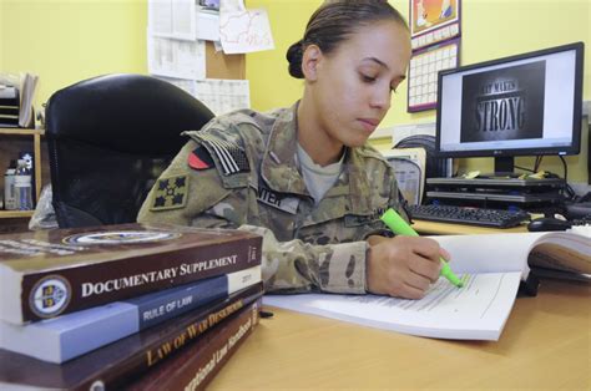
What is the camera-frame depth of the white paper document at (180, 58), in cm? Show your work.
Edge pixels: (147, 55), (205, 61)
Physical size across the line of sight ≈ 26.6 cm
Apparent size = √((205 - 147)² + (61 - 55)²) = 58 px
Focal length ≈ 430 px
Depth = focal length · physical size / apparent size = 430 · 26.6 / 58 = 197.2 cm
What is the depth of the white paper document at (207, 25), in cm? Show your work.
Edge pixels: (207, 9), (207, 41)
Physical size across the line of sight ≈ 14.5 cm
Apparent size = 41 - 9 = 32 px
Depth = focal length · physical size / apparent size = 430 · 14.5 / 32 = 194.8 cm
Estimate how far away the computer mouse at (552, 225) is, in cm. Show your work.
Edge pixels: (527, 225), (571, 223)
Physical size across the line of sight ≈ 8.8 cm
Apparent size = √((571 - 527)² + (225 - 223)²) = 44 px
Depth = focal length · physical size / apparent size = 430 · 8.8 / 44 = 86.0 cm
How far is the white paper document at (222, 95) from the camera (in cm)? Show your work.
Edge pixels: (194, 96), (250, 96)
Physical size across the line of sight ≈ 26.9 cm
Apparent size = 250 - 194 = 56 px
Depth = focal length · physical size / apparent size = 430 · 26.9 / 56 = 206.6 cm
